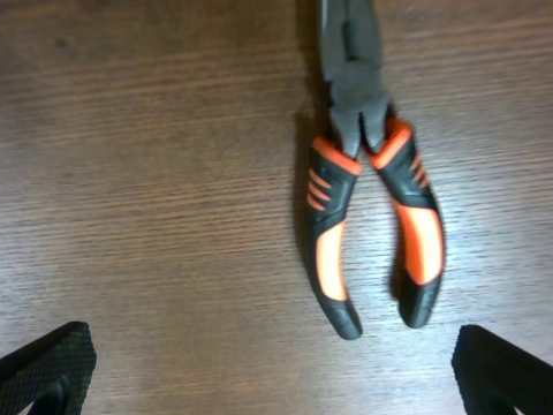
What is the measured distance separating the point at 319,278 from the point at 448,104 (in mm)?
80

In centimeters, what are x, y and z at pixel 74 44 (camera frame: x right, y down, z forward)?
(-6.6, -5.3, 12.0)

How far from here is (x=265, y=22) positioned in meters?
0.120

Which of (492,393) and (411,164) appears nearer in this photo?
(492,393)

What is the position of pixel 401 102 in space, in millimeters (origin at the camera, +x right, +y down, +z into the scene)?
(44, -37, 133)

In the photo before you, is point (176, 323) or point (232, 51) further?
point (176, 323)

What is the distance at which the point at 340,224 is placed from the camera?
0.135 meters

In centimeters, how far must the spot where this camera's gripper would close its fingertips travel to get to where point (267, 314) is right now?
8.1

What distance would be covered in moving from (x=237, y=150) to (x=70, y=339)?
8.1cm

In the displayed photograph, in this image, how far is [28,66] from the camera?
0.402 feet

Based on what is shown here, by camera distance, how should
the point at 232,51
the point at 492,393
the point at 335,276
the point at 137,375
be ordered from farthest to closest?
the point at 137,375 > the point at 335,276 > the point at 232,51 > the point at 492,393

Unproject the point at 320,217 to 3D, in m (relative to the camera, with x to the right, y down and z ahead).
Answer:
(0.016, 0.004, 0.134)

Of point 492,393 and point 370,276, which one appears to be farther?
point 370,276

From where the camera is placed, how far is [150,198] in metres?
0.146

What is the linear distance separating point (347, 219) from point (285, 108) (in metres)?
0.052

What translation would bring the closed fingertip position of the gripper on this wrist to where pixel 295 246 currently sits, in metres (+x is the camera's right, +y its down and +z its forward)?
(0.009, -0.018, 0.063)

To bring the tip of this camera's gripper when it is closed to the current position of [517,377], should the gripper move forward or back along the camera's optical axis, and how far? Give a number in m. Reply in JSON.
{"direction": "back", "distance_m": 0.023}

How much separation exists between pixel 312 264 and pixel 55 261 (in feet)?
0.357

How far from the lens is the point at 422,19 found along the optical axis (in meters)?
0.121

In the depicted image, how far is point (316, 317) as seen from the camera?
0.581 feet

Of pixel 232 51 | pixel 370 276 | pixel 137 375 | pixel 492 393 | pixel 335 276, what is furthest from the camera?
pixel 137 375

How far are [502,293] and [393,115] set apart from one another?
4.18 inches

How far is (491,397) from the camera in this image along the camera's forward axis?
81 millimetres

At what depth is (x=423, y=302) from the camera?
15.5 cm

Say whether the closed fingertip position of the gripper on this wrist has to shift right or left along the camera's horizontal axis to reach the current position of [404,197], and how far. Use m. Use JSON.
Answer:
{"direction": "right", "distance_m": 0.046}

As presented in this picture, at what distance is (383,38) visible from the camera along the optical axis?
0.123 m

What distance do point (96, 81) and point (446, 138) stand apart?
127 mm
